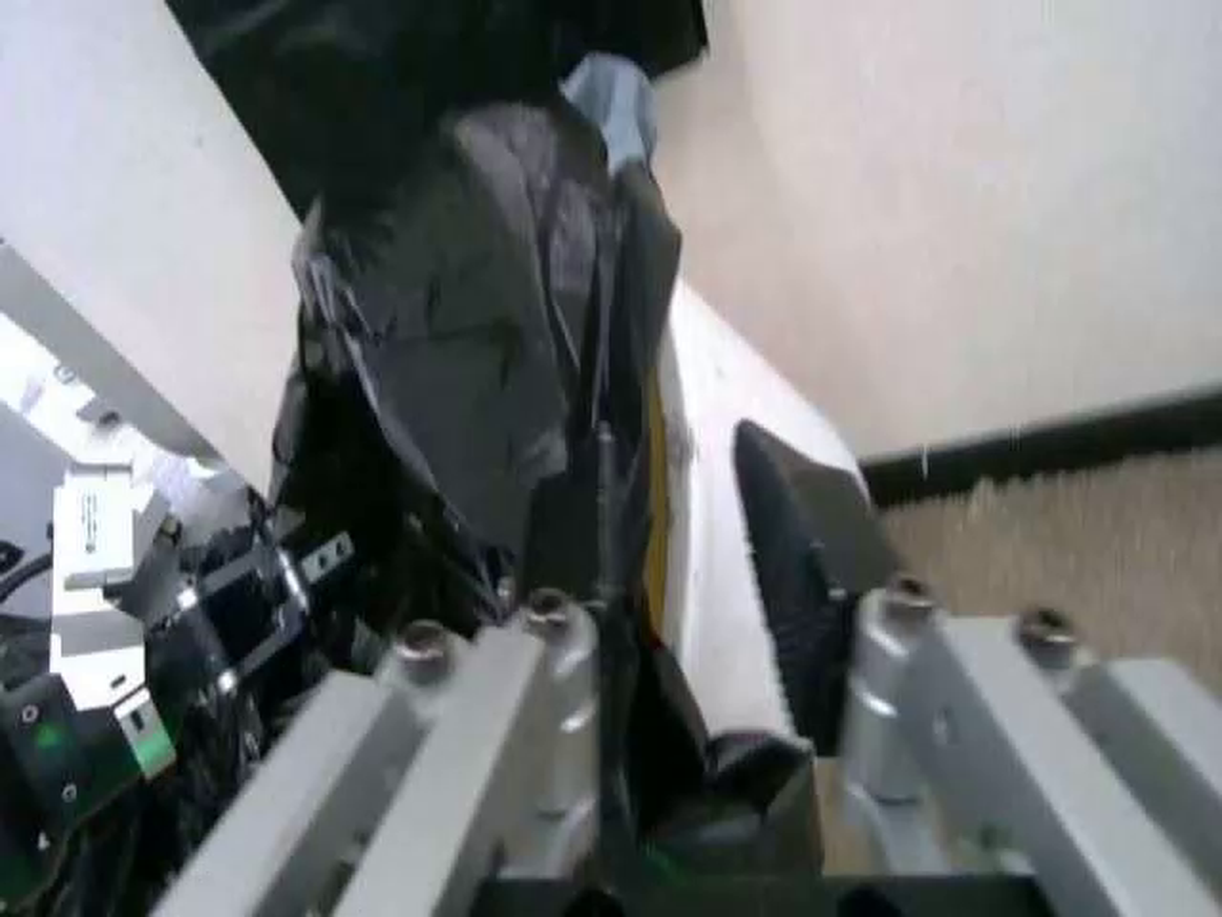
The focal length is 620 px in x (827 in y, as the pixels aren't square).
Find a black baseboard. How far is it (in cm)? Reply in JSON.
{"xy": [919, 482], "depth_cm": 60.2}
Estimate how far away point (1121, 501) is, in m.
0.53
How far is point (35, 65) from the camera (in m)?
0.48
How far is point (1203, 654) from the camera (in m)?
0.46
